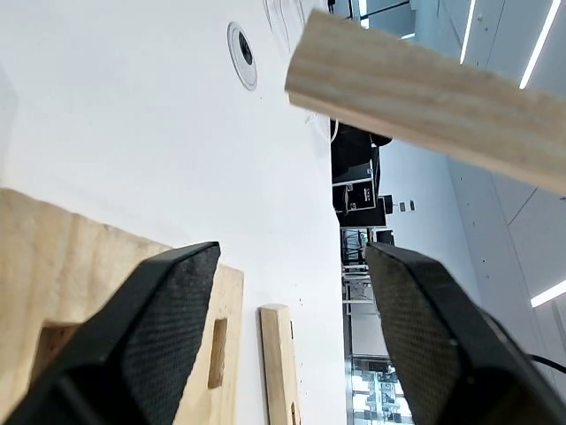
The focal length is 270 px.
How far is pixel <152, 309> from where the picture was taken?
around 0.058 metres
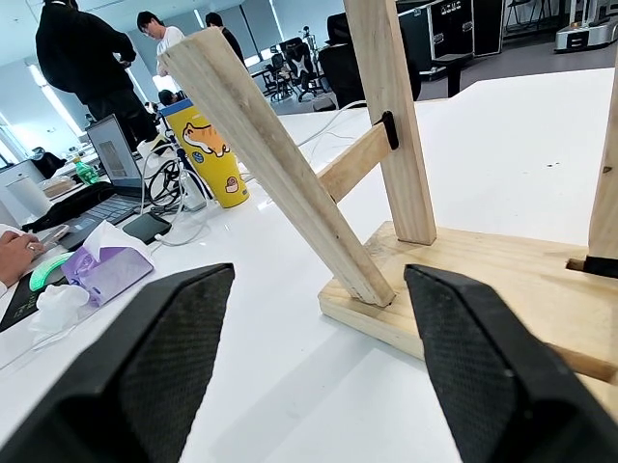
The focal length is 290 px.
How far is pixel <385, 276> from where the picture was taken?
around 0.270 metres
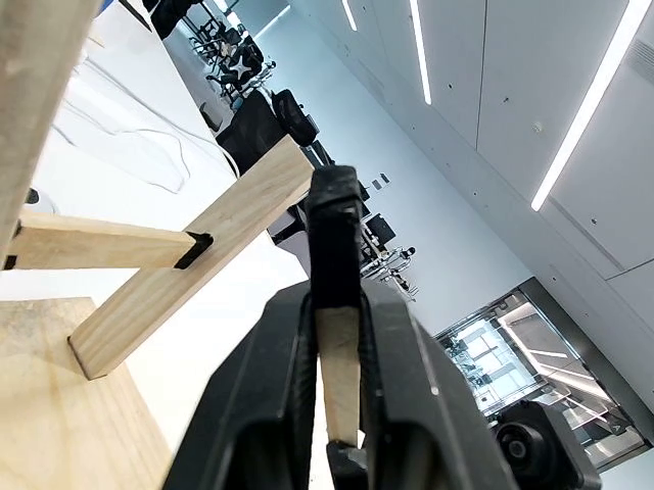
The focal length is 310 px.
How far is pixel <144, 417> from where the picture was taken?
around 0.230 metres
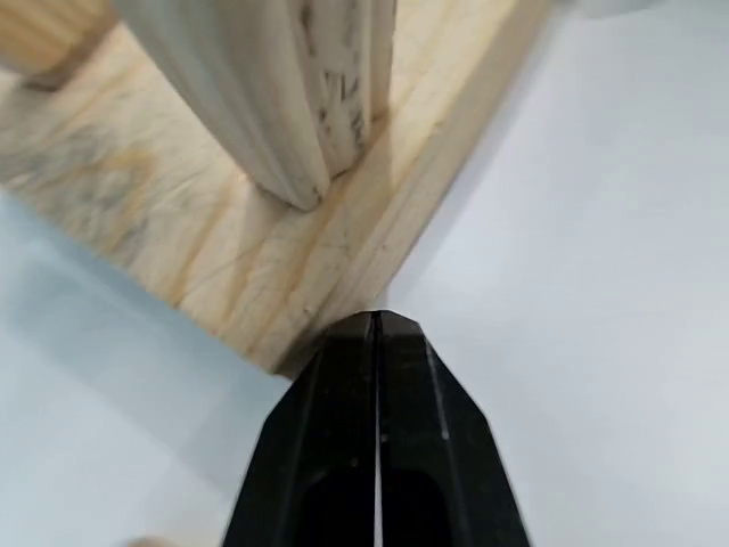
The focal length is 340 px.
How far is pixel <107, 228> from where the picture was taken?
around 0.091 metres
